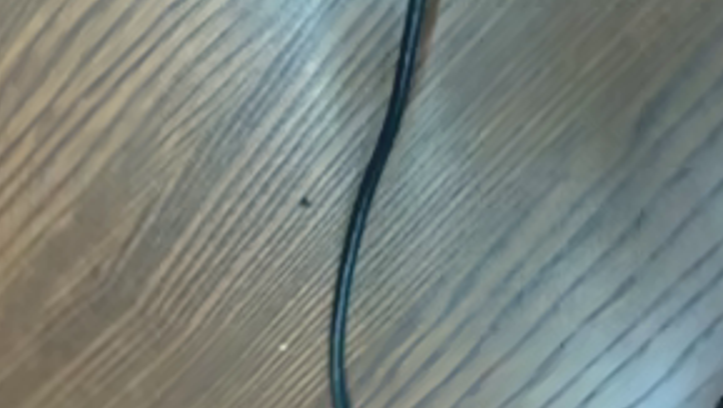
camera-to-point at column 183, row 379 distance - 30.2 centimeters
depth to the point at column 176, row 389 - 30.4 centimeters
camera range to the point at column 386, row 148 - 26.0 centimeters
the point at column 436, row 264 depth from viewpoint - 27.1 centimeters
the point at column 479, row 3 depth (from camera) - 24.2 centimeters
depth of the point at column 316, row 306 - 28.3 centimeters
